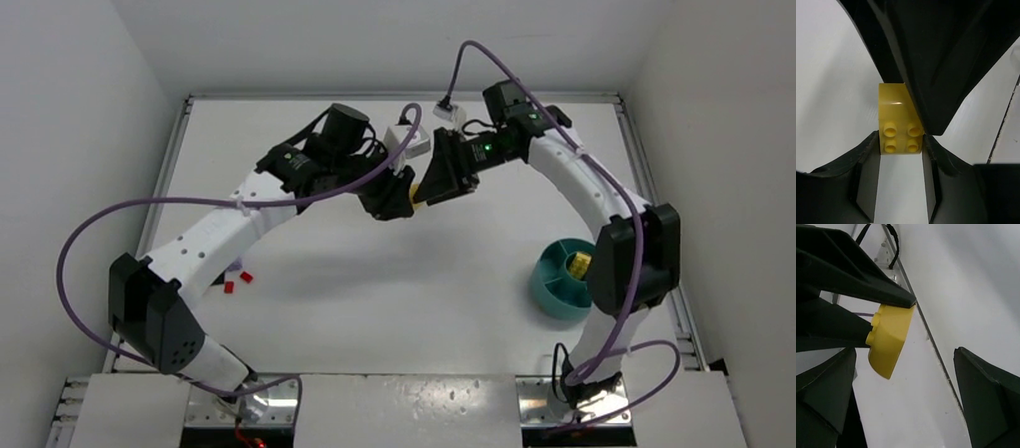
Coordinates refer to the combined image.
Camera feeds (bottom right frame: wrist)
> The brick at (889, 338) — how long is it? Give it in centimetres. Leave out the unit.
4.4
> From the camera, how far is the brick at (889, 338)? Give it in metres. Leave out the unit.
0.123
